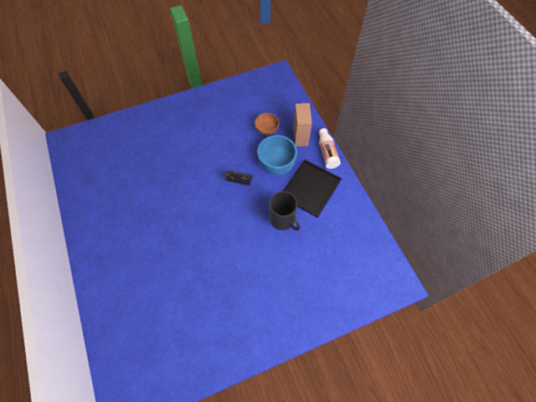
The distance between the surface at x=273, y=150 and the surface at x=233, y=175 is 19 cm.
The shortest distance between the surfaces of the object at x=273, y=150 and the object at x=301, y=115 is 2 cm.
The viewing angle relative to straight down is 27°.
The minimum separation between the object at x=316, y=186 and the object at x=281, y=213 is 2 cm.
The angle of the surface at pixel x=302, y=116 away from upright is 90°.
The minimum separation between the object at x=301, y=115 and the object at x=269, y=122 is 5 cm.
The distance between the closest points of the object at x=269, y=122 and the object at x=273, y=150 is 3 cm.
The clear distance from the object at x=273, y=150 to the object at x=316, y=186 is 2 cm.
